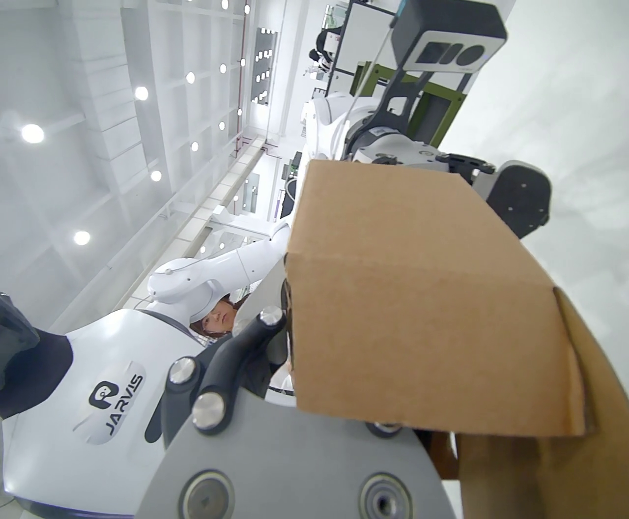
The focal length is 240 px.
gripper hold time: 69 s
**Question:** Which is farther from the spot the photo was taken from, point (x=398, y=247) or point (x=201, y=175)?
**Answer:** Point (x=201, y=175)

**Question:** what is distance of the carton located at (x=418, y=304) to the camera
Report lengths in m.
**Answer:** 0.06 meters

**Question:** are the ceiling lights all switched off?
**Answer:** No, several of the ceiling lights are lit.

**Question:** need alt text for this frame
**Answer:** Tilted wrist-camera view of a brown cardboard box close to a gripper, with white robot parts and a bright indoor space behind.

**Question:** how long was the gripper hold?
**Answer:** 69 s

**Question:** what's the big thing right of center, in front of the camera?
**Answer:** It's a brown cardboard box.

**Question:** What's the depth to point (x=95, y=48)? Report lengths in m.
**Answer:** 3.08 meters

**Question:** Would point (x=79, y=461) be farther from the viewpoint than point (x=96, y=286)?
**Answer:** No

